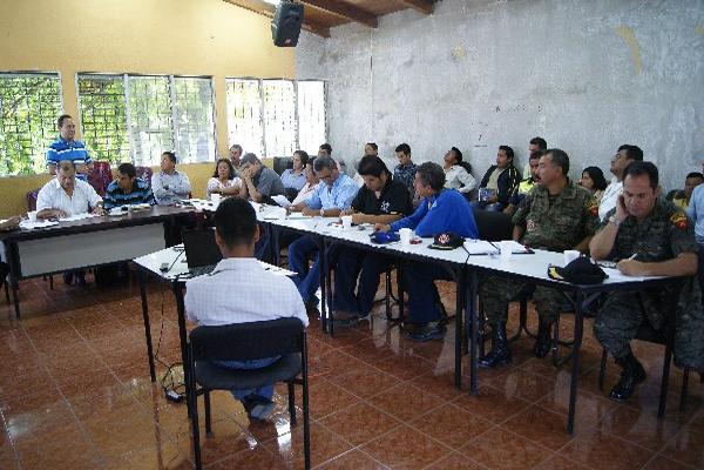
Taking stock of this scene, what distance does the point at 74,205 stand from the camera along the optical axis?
17.3 ft

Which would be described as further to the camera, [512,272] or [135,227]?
[135,227]

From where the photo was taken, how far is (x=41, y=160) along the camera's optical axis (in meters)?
7.38

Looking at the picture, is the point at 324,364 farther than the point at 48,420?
Yes

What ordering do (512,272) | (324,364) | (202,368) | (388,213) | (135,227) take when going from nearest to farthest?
(202,368) < (512,272) < (324,364) < (388,213) < (135,227)

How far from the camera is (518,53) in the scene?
6660 millimetres

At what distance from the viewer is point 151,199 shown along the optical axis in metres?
5.83

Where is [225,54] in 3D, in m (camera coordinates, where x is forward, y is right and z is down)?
(8.69, -2.02, -2.88)

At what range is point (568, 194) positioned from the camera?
342cm

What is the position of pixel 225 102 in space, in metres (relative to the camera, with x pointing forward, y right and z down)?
(8.81, -2.05, -2.14)

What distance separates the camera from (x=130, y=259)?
516cm

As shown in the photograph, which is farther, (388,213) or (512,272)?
(388,213)

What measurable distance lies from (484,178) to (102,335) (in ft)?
16.1

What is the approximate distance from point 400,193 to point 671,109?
3.12 metres

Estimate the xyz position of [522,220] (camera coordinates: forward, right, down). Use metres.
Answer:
(3.73, 1.17, -0.10)

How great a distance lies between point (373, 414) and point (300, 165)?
14.9 feet

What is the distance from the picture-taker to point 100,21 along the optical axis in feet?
24.7

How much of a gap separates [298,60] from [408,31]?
228 cm

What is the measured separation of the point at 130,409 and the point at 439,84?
6.18 m

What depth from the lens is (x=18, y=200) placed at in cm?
722

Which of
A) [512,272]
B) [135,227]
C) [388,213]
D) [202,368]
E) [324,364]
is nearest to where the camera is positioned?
[202,368]

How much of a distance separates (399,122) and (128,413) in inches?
255

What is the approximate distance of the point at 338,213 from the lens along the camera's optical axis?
4.73 m
